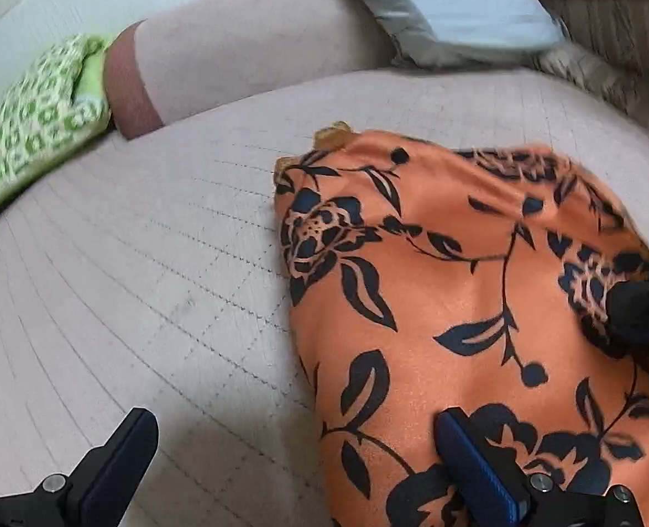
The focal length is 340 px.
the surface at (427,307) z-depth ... 12.7 cm
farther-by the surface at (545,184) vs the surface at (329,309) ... 5.2 cm
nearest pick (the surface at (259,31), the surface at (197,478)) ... the surface at (197,478)
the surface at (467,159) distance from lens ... 20.8 cm
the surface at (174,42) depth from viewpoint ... 45.8 cm
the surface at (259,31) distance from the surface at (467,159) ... 46.4 cm
